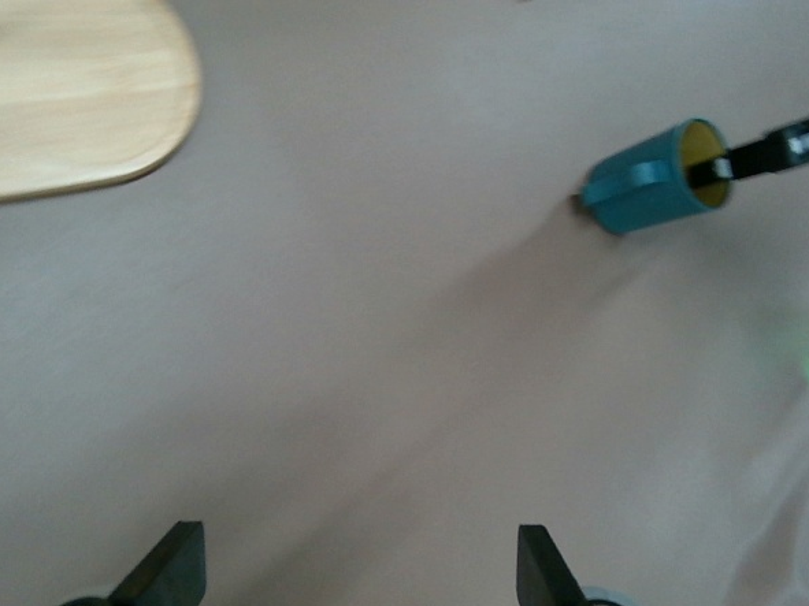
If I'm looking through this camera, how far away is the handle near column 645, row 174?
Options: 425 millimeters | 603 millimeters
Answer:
425 millimeters
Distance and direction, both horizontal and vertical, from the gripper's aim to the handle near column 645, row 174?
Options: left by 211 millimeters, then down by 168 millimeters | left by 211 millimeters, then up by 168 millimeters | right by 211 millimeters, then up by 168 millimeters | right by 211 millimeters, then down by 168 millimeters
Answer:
right by 211 millimeters, then up by 168 millimeters
